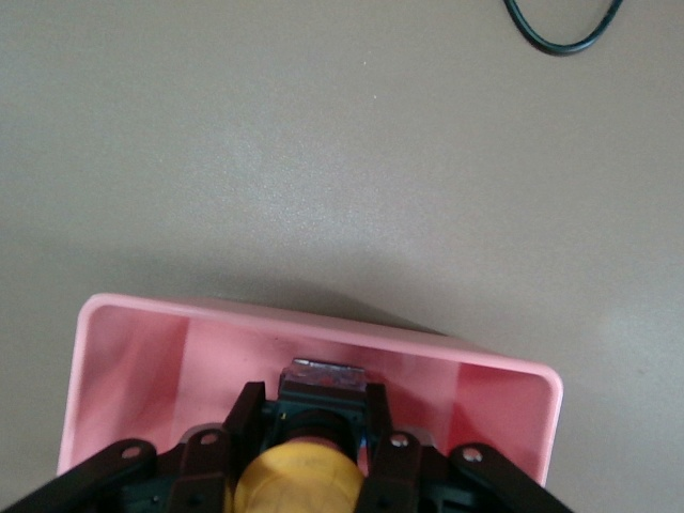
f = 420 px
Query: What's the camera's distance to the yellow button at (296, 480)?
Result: ~11.0 cm.
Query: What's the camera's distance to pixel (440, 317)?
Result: ~19.1 cm.
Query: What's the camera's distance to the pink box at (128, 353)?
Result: ~14.2 cm.
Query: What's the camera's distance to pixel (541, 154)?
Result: ~19.0 cm.
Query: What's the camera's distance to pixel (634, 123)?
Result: ~19.0 cm.
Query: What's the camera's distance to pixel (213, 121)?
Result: ~18.8 cm.
